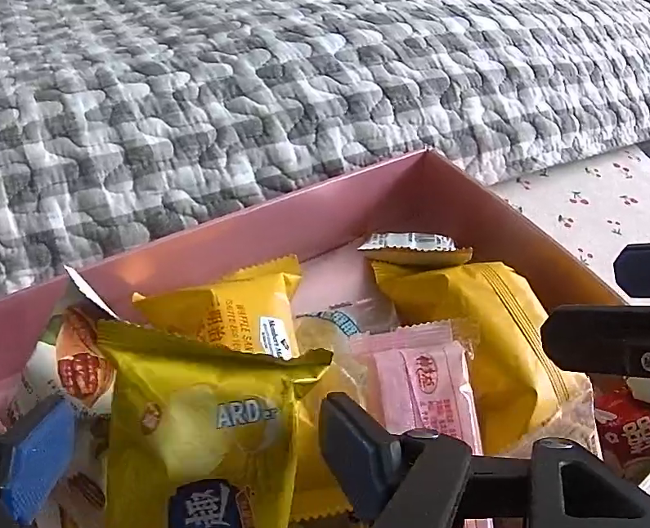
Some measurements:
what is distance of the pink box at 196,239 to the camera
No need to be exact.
26 cm.

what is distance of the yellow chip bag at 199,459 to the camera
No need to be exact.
16 cm.

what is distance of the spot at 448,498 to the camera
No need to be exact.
8 cm.

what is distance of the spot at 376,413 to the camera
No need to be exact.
20 cm.

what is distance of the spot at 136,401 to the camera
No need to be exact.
17 cm.

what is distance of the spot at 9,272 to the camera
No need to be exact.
26 cm.

